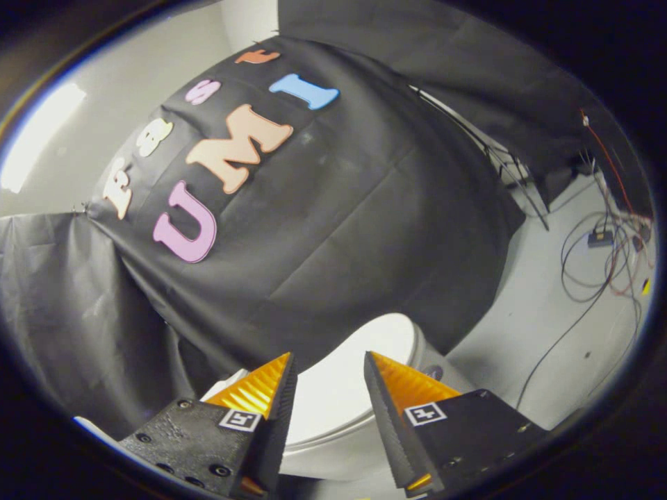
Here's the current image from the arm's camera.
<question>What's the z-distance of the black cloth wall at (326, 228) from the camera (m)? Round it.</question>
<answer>Roughly 0.67 metres from the viewpoint.</answer>
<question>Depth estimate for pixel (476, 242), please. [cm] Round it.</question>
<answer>About 67 centimetres from the camera.</answer>
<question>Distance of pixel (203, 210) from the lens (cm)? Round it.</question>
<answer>I'd estimate 71 centimetres.</answer>
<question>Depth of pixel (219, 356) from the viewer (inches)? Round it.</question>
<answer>Looks like 26 inches.</answer>
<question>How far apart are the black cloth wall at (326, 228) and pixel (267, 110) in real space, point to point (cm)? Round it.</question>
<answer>58 centimetres or so.</answer>
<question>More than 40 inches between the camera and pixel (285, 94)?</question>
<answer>Nope.</answer>
